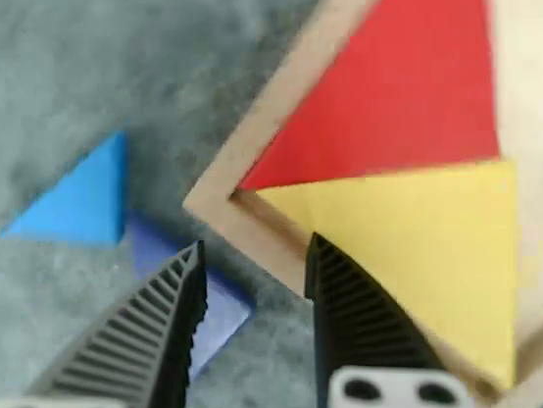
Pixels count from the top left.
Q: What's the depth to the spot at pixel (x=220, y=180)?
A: It's roughly 0.123 m from the lens.
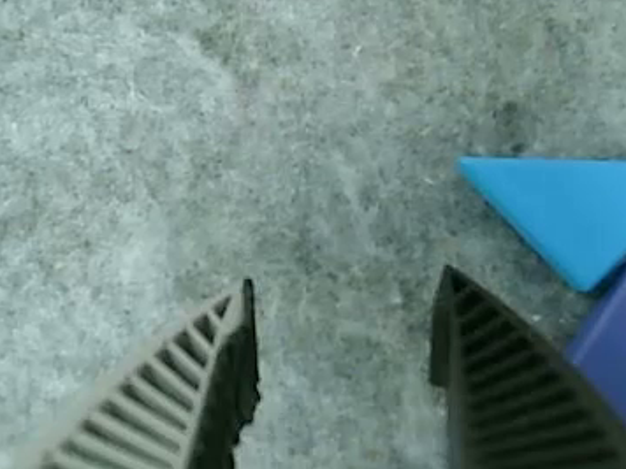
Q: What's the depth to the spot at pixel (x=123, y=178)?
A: It's roughly 0.158 m from the lens.
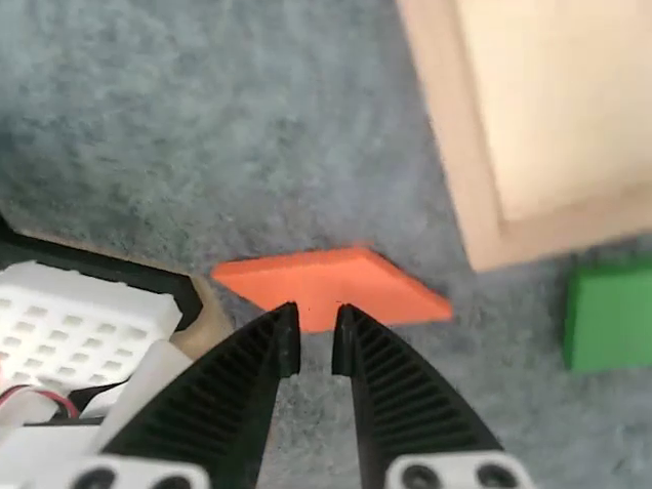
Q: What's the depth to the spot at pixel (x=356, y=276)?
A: It's roughly 0.136 m from the lens.
